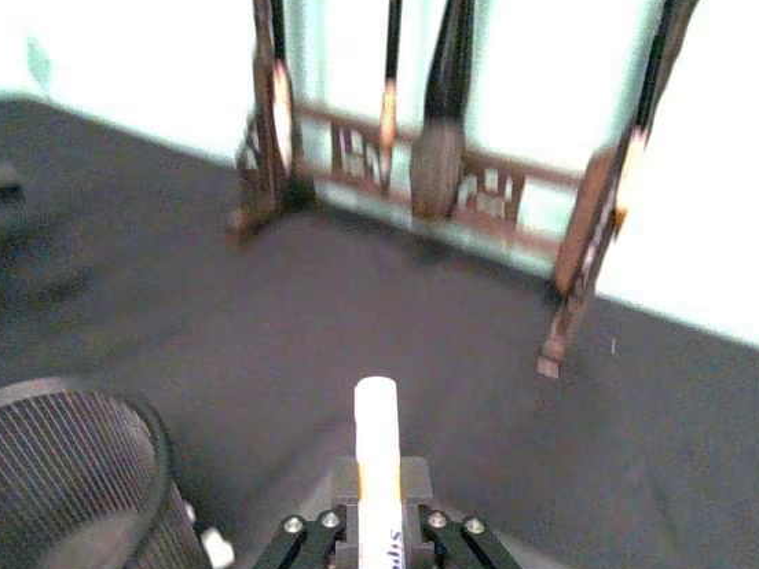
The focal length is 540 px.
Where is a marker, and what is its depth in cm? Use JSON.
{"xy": [378, 452], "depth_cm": 15.5}
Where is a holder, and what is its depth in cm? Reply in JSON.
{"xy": [43, 522], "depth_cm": 22.5}
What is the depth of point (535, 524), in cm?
25.4
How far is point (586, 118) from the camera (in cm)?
33.6
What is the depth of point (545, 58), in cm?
33.2
